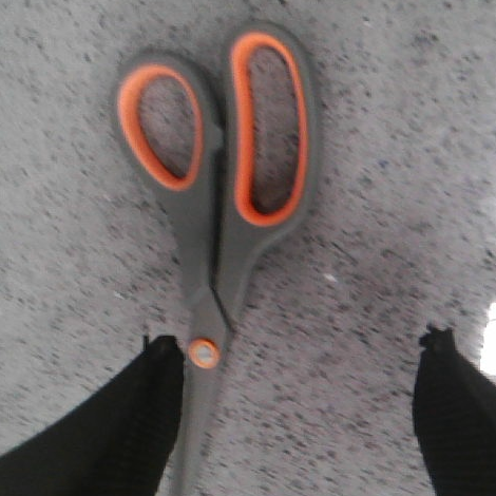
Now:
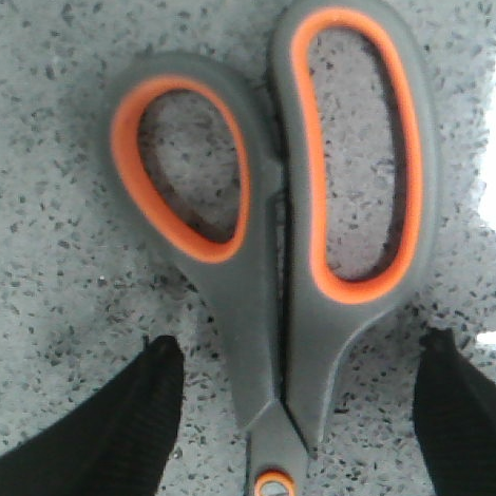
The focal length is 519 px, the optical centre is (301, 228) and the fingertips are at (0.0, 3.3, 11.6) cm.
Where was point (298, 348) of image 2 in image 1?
[224, 253]
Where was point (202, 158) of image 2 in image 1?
[177, 123]
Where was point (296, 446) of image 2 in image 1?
[220, 323]
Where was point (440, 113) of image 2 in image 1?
[328, 108]
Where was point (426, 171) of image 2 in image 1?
[310, 141]
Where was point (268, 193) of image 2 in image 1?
[213, 147]
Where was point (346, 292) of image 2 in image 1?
[257, 218]
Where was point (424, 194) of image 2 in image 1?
[308, 156]
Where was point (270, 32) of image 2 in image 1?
[224, 44]
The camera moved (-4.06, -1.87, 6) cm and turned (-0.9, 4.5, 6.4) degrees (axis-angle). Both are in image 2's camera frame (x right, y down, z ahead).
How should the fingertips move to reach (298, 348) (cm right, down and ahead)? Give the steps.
Same point in image 1: (224, 253)
Lens distortion: small
Without the rotation = (224, 253) rotated by (0.9, -4.5, -6.4) degrees = (185, 256)
Shift in x = 185 - 298 = -113 px
Pixels from centre = 185 - 301 = -116 px
Depth = (focal length * move right - pixels from centre * move ahead) / shift = (519 * (-4.06) - (-116) * 6) / (-113) = (-2107.14 - (-696)) / (-113) = -1411.14 / (-113) = 12.5 cm
Right of the camera = (x - centre x) * depth / focal length = (298 - 301) * 12.5 / 519 = -0.1 cm
Down from the camera = (y - centre y) * depth / focal length = (348 - 228) * 12.5 / 519 = 2.9 cm
From the fingertips = (right, down, depth) - fingertips = (-0.1, 2.9, 12.5) - (0.0, 3.3, 11.6) = (-0.1, -0.4, 0.9) cm
If I closed now, would that point be between the fingertips? maybe
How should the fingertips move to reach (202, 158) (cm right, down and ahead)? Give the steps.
Same point in image 1: (177, 123)
Lens distortion: small
Without the rotation = (177, 123) rotated by (0.9, -4.5, -6.4) degrees = (121, 129)
Shift in x = 121 - 202 = -81 px
Pixels from centre = 121 - 301 = -180 px
Depth = (focal length * move right - pixels from centre * move ahead) / shift = (519 * (-4.06) - (-180) * 6) / (-81) = (-2107.14 - (-1080)) / (-81) = -1027.14 / (-81) = 12.7 cm
Right of the camera = (x - centre x) * depth / focal length = (202 - 301) * 12.7 / 519 = -2.4 cm
Down from the camera = (y - centre y) * depth / focal length = (158 - 228) * 12.7 / 519 = -1.7 cm
From the fingertips = (right, down, depth) - fingertips = (-2.4, -1.7, 12.7) - (0.0, 3.3, 11.6) = (-2.4, -5.0, 1.1) cm
If I closed now, would that point be between the fingertips? no
